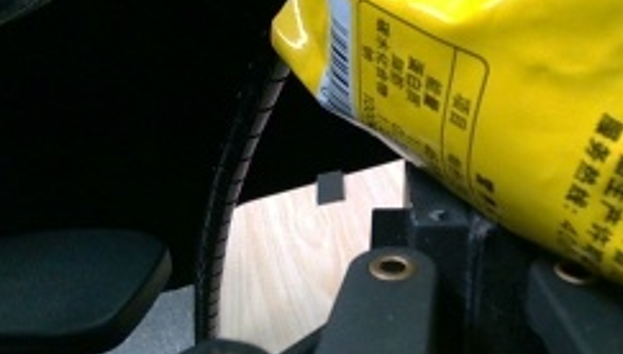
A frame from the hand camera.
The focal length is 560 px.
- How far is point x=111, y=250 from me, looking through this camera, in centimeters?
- 34.4 cm
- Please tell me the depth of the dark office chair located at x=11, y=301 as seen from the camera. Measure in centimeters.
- 31.1 cm
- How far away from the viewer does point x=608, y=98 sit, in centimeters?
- 5.7 cm
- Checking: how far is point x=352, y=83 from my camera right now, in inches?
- 3.4 in
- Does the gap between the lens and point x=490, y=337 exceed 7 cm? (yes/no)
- yes
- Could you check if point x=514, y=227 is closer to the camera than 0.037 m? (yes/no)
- no
